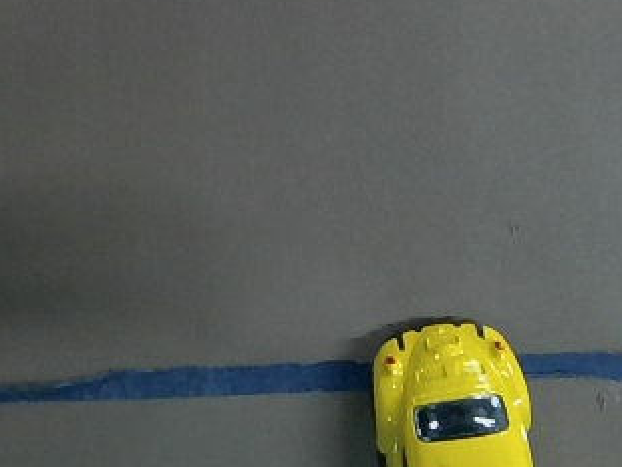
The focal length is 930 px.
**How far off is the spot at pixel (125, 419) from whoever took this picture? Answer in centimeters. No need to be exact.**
Approximately 30 cm.

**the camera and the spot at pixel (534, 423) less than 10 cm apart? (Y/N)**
N

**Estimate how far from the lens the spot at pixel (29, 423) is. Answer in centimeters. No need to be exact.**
Looks like 30 cm.

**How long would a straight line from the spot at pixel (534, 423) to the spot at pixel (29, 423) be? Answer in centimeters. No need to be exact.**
Approximately 16 cm.

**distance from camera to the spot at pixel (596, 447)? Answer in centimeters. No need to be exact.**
Around 30 cm.

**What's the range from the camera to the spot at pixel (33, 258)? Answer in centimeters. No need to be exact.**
I'd estimate 29 cm.

